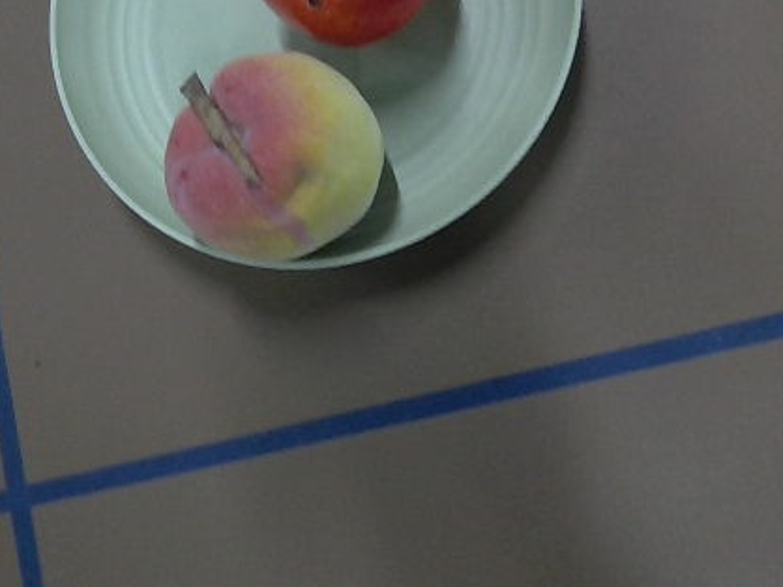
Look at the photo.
the peach - width (centimetres) ... 8
